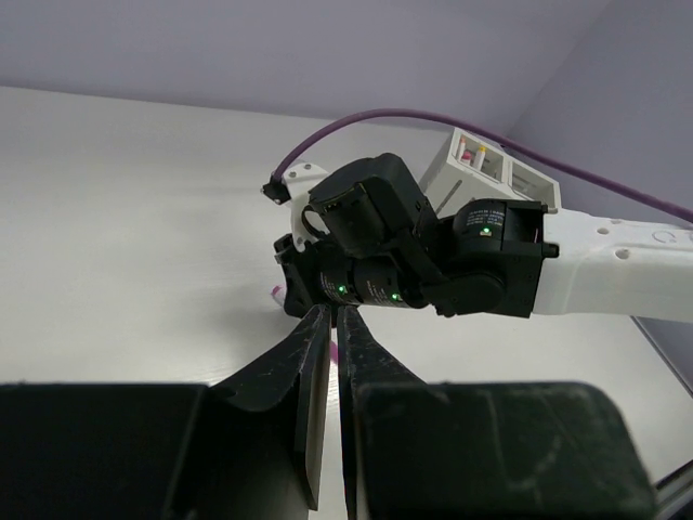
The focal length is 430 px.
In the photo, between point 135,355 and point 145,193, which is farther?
point 145,193

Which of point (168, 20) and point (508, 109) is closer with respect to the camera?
point (168, 20)

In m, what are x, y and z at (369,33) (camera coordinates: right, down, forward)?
(0.033, -0.375, 0.678)

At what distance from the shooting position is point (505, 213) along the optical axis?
29.7 cm

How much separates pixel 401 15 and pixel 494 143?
0.383 meters

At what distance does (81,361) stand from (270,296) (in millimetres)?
195

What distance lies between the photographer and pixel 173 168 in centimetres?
55.8

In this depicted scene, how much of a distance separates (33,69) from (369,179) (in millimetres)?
550

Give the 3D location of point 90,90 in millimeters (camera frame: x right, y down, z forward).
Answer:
(-370, -251, 599)

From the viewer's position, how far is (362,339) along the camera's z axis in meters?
0.107

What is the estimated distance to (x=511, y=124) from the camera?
3.243 ft

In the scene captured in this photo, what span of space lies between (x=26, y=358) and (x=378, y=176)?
0.342 metres

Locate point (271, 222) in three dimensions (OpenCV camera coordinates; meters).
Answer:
(-0.104, -0.058, 0.564)

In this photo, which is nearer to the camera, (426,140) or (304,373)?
(304,373)

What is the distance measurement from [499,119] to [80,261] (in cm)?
88.2

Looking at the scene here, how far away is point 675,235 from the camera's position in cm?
26.6

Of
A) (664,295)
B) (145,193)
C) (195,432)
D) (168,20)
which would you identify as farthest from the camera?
(168,20)

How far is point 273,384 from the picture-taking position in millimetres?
80

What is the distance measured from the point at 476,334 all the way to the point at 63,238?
0.510 meters

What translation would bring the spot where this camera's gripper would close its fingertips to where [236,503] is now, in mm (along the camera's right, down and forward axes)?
(-7, 12, -100)

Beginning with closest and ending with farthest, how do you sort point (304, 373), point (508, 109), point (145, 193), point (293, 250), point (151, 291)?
1. point (304, 373)
2. point (293, 250)
3. point (151, 291)
4. point (145, 193)
5. point (508, 109)

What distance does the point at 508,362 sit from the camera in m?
0.569

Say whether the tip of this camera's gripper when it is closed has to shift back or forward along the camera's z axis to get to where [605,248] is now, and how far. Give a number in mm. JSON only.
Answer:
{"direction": "forward", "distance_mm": 115}

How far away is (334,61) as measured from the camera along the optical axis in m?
0.697

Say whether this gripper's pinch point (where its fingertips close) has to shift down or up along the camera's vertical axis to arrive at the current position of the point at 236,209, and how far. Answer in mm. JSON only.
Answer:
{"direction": "up", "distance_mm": 90}

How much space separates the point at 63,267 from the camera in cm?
42.4

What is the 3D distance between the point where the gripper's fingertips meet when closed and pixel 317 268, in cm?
23.3
